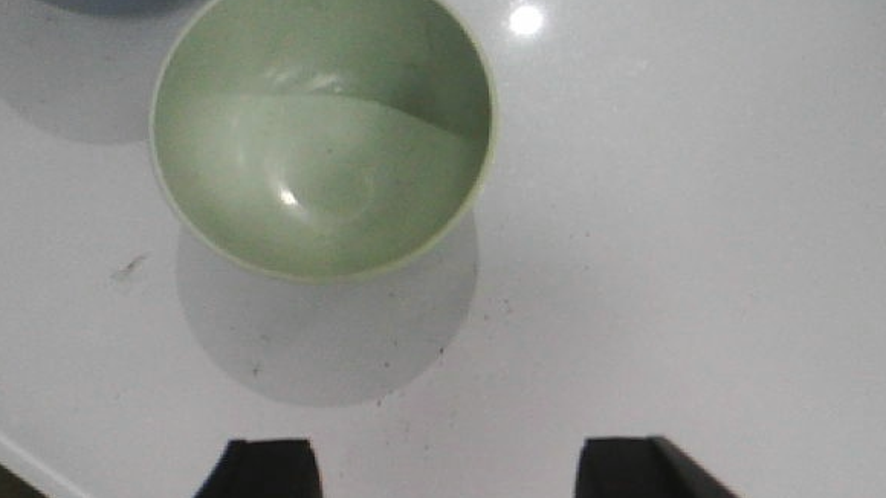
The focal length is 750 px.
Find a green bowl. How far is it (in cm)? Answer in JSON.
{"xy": [321, 118], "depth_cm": 33.5}
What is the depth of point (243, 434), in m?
0.327
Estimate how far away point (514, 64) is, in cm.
35.6
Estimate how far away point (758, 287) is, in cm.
33.2
